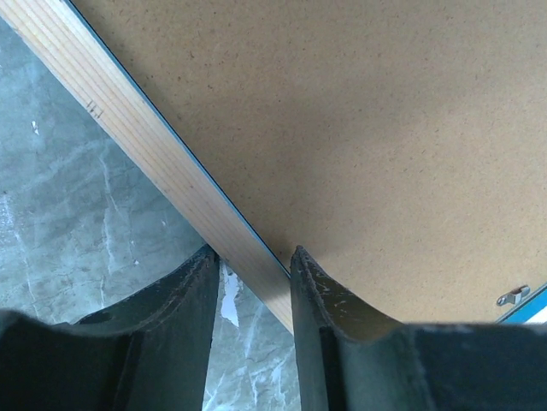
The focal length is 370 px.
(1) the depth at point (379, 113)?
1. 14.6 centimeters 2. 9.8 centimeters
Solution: 1.
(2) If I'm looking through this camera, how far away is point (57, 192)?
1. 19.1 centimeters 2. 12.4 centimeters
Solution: 2.
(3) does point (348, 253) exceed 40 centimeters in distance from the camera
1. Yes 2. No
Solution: 2.
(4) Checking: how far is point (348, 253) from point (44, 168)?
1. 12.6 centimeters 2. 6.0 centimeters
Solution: 1.
